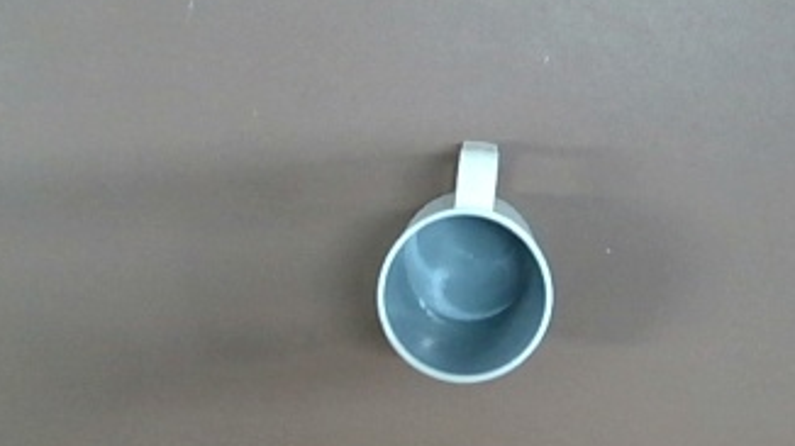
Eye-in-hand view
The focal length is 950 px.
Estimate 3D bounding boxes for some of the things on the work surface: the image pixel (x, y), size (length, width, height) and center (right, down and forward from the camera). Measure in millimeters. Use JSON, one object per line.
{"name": "white mug", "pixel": [467, 288], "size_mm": [107, 88, 83], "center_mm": [31, 24, 495]}

